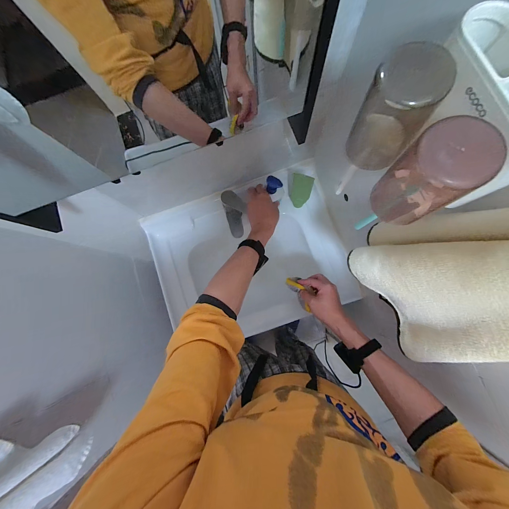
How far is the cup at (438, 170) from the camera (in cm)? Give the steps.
Endpoints: (370, 204), (501, 132)
True size ≈ 15.7 cm
Apparent size = sqrt((501 - 370)^2 + (204 - 132)^2) = 149 px
Focal length ≈ 220 px
Distance = focal length * true size / apparent size = 220 * 15.7 / 149 = 23.2 cm
